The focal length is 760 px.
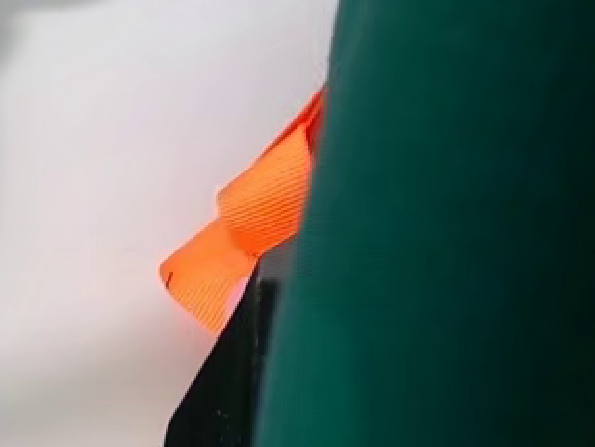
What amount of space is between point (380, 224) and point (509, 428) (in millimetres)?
19

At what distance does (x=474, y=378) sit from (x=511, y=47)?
0.087 ft

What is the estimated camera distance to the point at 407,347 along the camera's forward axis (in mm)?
64

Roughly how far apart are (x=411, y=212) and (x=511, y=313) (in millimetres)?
11

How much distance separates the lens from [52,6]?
1.003ft

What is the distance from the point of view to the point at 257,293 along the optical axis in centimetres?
8.5

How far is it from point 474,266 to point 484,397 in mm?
11

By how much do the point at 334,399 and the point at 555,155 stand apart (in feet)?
0.093

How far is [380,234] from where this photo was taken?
6.4 centimetres

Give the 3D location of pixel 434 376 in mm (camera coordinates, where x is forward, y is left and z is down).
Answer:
(63, -11, 13)

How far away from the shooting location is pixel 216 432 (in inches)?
2.89

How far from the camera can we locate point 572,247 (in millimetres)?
59

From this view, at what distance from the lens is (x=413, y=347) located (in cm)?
6.3

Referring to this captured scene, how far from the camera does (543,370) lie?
6.1cm

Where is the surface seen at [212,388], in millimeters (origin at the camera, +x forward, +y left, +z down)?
(78, 9, 17)

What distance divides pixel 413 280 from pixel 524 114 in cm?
1.6

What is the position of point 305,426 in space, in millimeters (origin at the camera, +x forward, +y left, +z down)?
(69, -1, 18)

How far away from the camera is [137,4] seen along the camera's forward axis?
0.304 m
